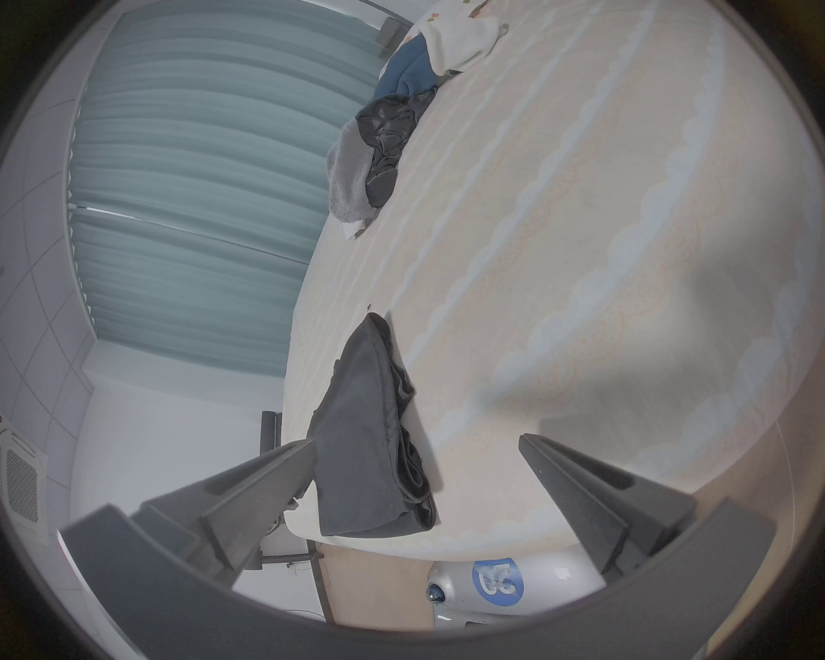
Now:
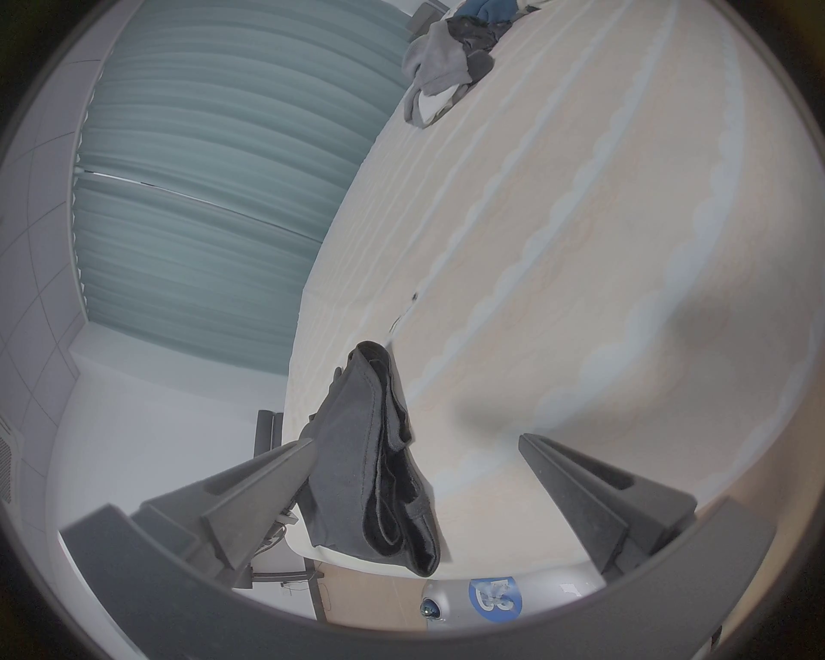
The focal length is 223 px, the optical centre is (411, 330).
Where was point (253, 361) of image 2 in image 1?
[253, 366]
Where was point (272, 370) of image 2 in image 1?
[271, 373]
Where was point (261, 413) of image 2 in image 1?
[264, 413]
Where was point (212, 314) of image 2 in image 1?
[214, 328]
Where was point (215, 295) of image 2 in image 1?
[215, 312]
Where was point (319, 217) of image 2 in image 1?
[305, 241]
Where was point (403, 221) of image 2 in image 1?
[329, 345]
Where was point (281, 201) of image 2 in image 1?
[268, 228]
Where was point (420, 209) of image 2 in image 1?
[334, 346]
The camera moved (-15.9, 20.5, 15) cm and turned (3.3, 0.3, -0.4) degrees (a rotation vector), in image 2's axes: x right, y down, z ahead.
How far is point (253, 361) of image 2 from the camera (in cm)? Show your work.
Same point in image 1: (253, 366)
Lens distortion: too large to triangulate
Estimated depth ≈ 204.0 cm
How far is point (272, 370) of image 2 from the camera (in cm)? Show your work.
Same point in image 1: (271, 373)
Lens distortion: too large to triangulate
Estimated depth ≈ 220.6 cm
